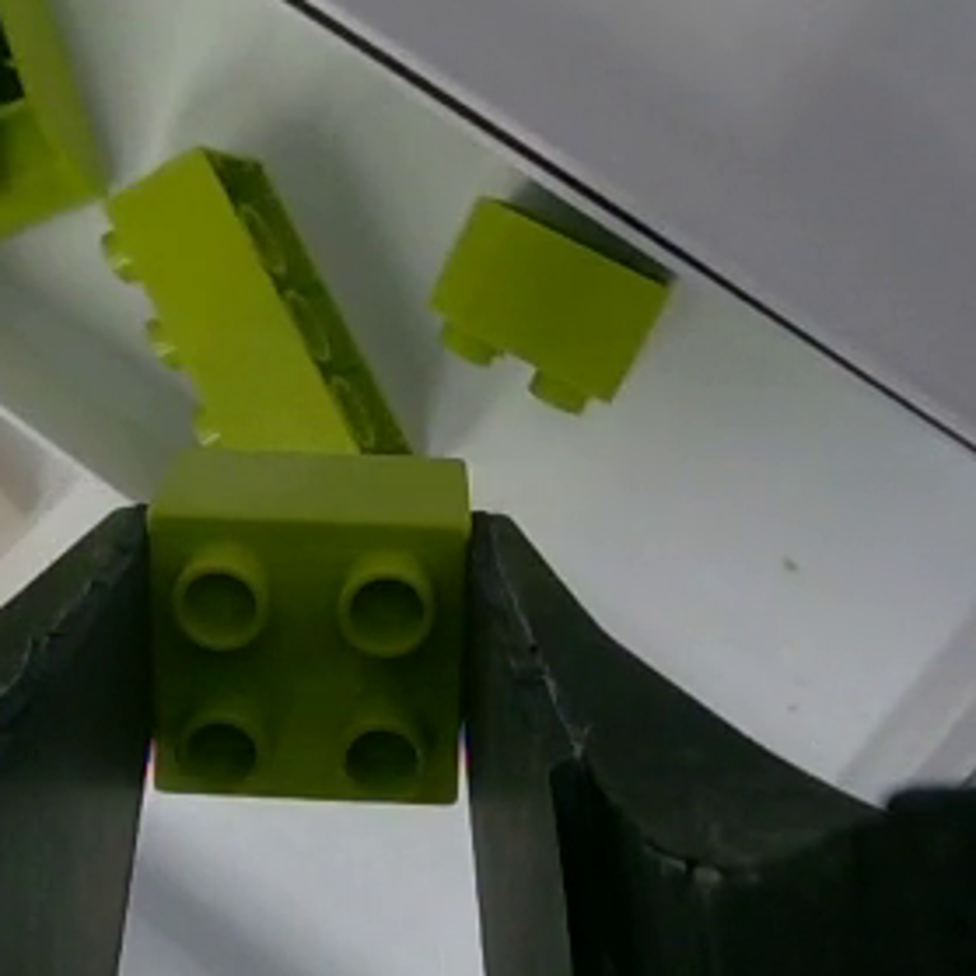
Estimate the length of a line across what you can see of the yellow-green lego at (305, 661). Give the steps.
True size ≈ 3.4 cm
Edge pixels: (300, 795), (313, 456)
Size in the image = √((313 - 300)² + (795 - 456)²) = 339 px
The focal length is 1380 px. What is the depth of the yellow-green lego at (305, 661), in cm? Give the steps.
Distance = focal length · true size / size in the image = 1380 · 3.4 / 339 = 13.8 cm
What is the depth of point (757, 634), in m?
0.233
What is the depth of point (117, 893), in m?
0.121
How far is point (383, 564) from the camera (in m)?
0.129
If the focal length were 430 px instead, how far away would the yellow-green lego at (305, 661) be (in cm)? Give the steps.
Distance = focal length · true size / size in the image = 430 · 3.4 / 339 = 4.3 cm
